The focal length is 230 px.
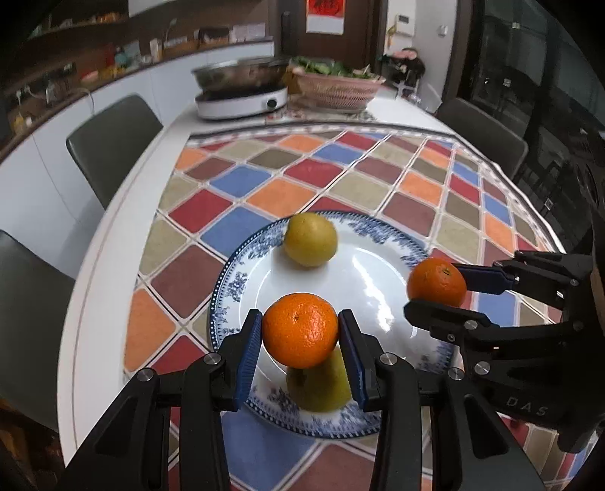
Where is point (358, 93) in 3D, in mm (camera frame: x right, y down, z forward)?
(138, -385, 438)

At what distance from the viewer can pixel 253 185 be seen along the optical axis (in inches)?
11.79

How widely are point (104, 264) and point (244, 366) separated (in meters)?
0.269

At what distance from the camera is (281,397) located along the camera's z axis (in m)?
0.140

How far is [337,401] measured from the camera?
0.115m

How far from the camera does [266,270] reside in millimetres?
210

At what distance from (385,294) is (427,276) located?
0.082 m

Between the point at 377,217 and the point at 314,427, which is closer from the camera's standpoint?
the point at 314,427

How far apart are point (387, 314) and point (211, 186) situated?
0.274 m

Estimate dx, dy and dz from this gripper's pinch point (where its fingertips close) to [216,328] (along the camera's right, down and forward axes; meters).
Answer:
(-0.065, 0.021, 0.037)

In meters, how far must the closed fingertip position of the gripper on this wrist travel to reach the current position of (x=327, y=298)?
0.070

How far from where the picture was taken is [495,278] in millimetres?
105

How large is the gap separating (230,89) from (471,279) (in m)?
0.573

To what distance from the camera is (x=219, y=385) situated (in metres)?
0.065

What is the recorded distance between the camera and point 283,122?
1.485ft

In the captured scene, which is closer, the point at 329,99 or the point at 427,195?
the point at 427,195

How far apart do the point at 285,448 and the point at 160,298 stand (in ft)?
0.567

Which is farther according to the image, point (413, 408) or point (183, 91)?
point (183, 91)

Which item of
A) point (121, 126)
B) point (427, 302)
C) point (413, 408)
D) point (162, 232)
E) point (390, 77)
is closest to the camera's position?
point (413, 408)

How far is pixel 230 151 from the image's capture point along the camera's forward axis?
366 mm

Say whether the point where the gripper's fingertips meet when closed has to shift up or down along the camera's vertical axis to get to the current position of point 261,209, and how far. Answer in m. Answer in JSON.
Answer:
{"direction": "up", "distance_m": 0.091}

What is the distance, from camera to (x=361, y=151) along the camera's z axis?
368 mm

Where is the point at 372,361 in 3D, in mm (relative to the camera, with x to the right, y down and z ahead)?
(26, 38, 75)

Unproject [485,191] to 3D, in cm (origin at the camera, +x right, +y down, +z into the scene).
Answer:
(35.4, -12.5, 32.8)

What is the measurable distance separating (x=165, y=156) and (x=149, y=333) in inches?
14.10

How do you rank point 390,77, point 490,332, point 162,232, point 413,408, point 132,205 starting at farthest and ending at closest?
point 390,77, point 132,205, point 162,232, point 490,332, point 413,408

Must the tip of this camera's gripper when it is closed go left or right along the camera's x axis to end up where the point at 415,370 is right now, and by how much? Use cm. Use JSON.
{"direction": "right", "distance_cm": 4.0}
